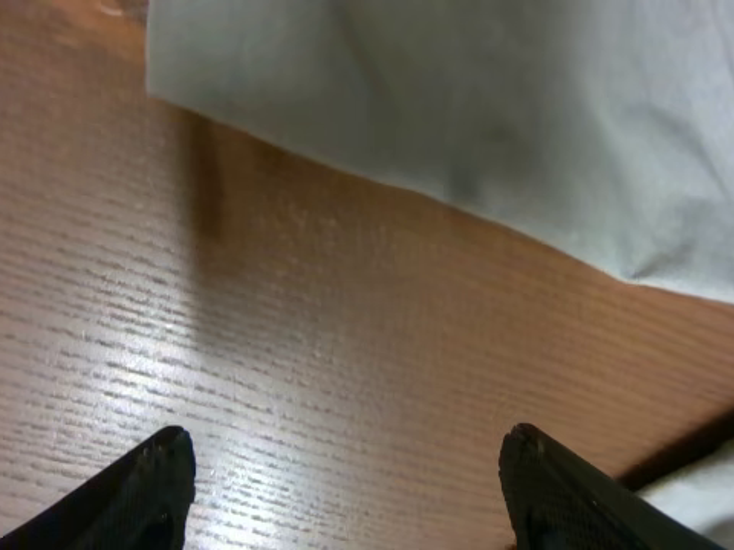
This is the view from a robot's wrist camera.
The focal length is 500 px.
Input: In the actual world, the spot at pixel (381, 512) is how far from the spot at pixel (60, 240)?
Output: Just about 128 millimeters.
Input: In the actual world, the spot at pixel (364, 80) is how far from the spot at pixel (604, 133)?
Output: Just about 74 millimeters.
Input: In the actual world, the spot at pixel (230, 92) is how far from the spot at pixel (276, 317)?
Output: Just about 62 millimeters.
